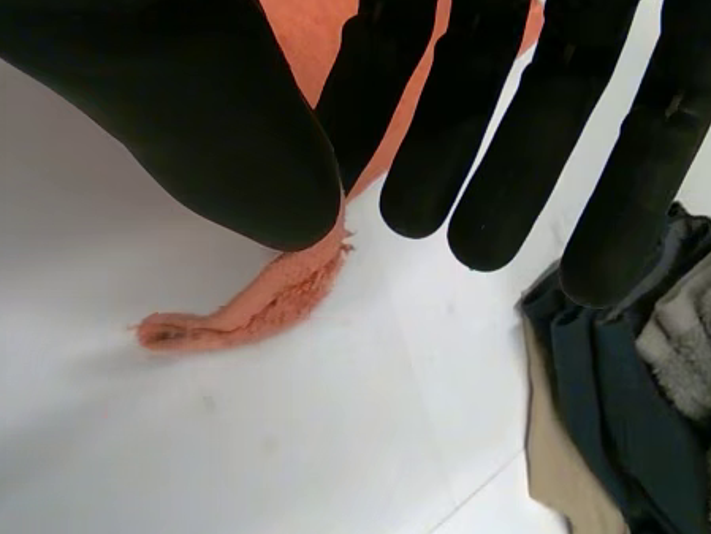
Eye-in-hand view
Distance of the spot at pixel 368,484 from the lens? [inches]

11.8

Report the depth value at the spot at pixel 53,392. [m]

0.221

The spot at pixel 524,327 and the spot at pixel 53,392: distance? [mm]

261

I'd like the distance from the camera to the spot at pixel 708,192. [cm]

58.4

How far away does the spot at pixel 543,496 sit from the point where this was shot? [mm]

372

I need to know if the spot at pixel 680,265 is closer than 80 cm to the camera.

Yes

